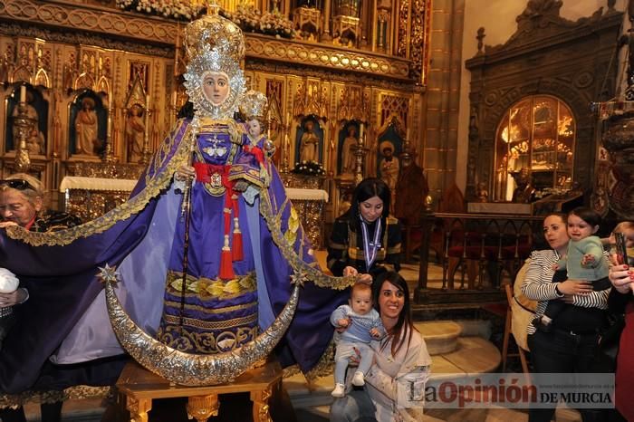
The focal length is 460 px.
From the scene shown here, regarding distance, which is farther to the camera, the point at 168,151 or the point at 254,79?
the point at 254,79

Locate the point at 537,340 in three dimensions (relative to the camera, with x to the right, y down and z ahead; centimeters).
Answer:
(148, 87, 310)

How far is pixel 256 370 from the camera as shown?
9.59ft

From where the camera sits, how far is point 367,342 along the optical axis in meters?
2.92

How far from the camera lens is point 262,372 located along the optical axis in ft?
9.51

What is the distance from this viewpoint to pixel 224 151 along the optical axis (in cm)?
298

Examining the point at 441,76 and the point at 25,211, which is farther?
the point at 441,76

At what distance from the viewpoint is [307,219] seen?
24.0 ft

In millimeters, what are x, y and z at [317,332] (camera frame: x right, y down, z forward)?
(3, 886, 3359)

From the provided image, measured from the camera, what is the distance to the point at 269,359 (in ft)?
10.3

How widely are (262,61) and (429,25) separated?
449 centimetres

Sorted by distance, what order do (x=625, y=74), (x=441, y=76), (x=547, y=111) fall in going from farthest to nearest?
1. (x=441, y=76)
2. (x=547, y=111)
3. (x=625, y=74)

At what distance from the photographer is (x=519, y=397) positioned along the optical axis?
168 inches

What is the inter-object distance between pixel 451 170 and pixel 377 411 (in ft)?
31.0

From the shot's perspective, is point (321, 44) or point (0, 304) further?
point (321, 44)

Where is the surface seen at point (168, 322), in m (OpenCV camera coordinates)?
(-0.94, 0.70, 2.91)

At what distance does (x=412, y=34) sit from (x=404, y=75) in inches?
46.5

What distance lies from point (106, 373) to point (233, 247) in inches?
50.8

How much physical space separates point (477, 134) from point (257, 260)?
29.6 ft

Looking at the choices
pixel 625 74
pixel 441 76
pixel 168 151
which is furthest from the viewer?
pixel 441 76

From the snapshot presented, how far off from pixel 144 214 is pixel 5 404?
137 centimetres

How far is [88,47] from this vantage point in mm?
8734

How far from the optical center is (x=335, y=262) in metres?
3.45
